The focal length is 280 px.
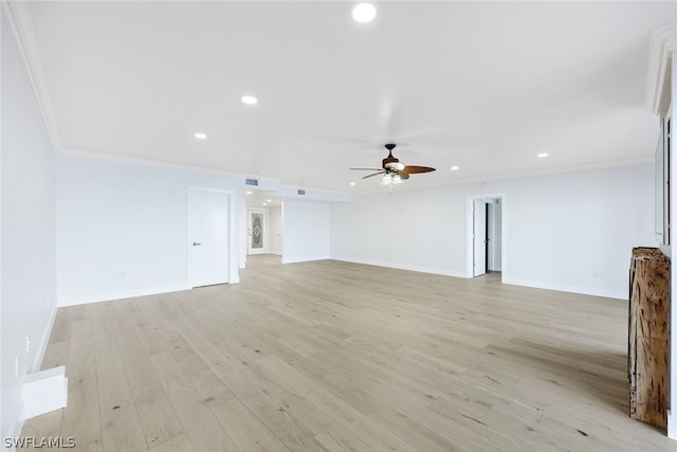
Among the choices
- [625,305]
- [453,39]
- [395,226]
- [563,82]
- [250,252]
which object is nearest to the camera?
[453,39]

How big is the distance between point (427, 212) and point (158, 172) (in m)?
6.46

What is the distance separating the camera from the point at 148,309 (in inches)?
166

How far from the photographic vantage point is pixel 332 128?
3393mm

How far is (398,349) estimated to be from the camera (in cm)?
291

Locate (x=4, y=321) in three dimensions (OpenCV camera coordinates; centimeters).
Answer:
(-181, 52, 151)

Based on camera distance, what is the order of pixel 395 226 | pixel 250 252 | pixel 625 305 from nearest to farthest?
1. pixel 625 305
2. pixel 395 226
3. pixel 250 252

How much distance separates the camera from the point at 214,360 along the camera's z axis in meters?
2.65

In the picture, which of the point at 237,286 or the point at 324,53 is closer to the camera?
the point at 324,53

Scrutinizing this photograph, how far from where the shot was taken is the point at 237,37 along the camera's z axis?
1.77m

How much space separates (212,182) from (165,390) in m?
4.47

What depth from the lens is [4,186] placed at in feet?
5.03

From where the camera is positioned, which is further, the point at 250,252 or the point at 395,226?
the point at 250,252

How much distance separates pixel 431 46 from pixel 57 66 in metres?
2.73

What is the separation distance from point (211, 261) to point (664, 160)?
6.63 meters

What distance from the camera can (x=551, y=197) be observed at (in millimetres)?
5711

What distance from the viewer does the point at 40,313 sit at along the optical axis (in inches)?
108

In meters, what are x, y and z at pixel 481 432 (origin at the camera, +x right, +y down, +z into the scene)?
(0.90, 1.29, 1.74)

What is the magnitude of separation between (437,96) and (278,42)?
1.49 m

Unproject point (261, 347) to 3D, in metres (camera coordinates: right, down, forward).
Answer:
(-0.81, 1.28, 2.93)

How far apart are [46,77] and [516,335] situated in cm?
522

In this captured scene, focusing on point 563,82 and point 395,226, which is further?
point 395,226

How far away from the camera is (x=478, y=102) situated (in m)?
2.66
